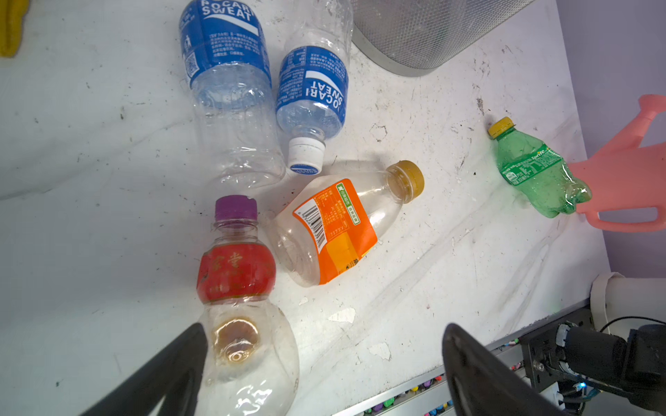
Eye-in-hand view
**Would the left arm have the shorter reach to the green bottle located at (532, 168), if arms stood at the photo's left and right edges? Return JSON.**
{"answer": "no"}

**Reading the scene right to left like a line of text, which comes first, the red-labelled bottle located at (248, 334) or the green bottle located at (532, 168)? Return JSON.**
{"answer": "the green bottle"}

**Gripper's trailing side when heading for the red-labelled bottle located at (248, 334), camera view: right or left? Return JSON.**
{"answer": "right"}

